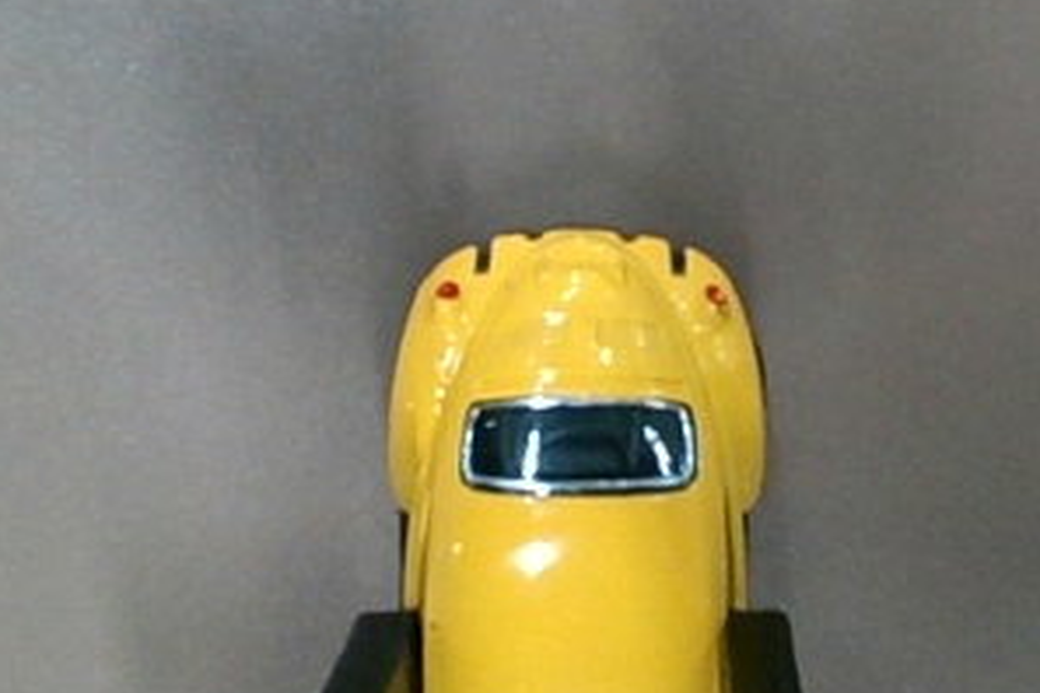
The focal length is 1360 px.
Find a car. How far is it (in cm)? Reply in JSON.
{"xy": [579, 372], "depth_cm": 14.8}
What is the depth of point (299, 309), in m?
0.18
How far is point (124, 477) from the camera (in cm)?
18.4
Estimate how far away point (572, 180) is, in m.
0.18
